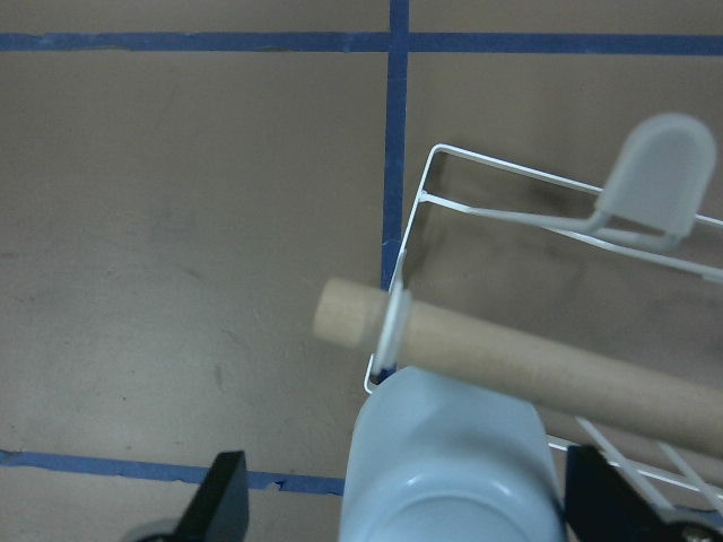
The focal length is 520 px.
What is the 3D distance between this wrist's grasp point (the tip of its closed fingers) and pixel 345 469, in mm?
140

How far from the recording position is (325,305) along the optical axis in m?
0.11

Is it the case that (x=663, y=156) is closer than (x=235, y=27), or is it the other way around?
(x=663, y=156)

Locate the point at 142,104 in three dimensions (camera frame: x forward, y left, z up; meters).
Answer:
(0.285, 0.123, 0.089)

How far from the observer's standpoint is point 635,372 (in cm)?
10.4

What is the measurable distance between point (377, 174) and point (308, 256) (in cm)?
5.7

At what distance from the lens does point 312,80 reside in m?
0.28

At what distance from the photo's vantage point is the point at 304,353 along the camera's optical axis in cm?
28.6

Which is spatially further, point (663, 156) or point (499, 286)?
point (499, 286)

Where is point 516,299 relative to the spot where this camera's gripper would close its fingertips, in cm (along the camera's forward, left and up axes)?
(11.4, -6.7, 4.3)

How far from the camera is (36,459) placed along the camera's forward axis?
30.4 centimetres

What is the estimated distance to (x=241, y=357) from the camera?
0.948 ft

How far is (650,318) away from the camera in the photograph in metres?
0.27

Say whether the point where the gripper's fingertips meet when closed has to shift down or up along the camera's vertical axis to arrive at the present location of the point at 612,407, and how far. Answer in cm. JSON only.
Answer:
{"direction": "up", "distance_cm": 3.3}

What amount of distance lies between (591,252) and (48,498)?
33.7 cm

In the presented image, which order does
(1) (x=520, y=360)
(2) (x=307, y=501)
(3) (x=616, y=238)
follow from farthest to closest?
(2) (x=307, y=501), (3) (x=616, y=238), (1) (x=520, y=360)

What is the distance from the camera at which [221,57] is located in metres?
0.28

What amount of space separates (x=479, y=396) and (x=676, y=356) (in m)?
0.16

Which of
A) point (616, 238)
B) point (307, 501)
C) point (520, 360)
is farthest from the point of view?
point (307, 501)

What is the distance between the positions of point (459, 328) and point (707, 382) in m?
0.23

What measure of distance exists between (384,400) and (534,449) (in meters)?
0.05

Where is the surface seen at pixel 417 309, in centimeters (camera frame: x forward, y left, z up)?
(10.6, -1.0, -0.9)

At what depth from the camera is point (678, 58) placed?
0.848 ft

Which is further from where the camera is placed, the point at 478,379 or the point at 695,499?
the point at 695,499

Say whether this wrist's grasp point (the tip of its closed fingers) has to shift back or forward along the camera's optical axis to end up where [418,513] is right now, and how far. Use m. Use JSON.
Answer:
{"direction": "back", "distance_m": 0.025}

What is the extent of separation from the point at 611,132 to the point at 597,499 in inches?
7.79

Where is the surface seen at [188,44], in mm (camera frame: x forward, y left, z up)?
(281, 97, 120)
